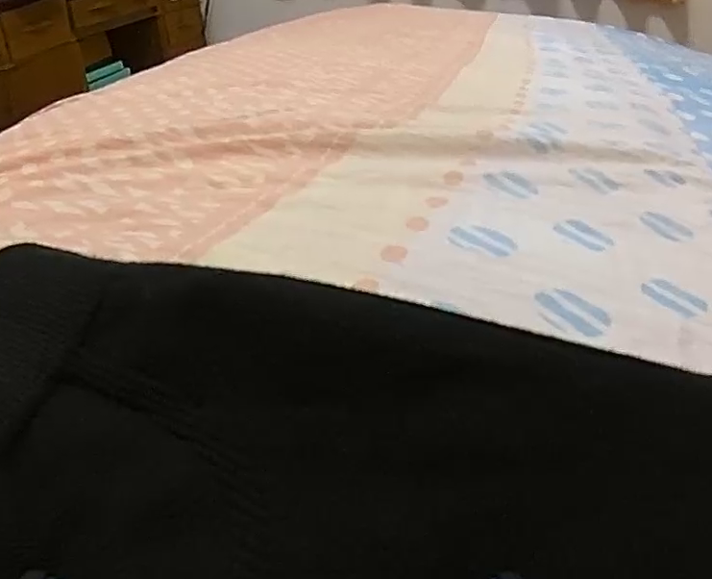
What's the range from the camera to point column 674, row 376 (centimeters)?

14.2 cm

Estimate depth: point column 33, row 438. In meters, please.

0.111 m

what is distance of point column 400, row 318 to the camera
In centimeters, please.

14.1 cm

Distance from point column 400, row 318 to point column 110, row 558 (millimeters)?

84 mm

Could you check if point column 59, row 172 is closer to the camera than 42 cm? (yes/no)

Yes

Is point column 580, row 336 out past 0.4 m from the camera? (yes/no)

No

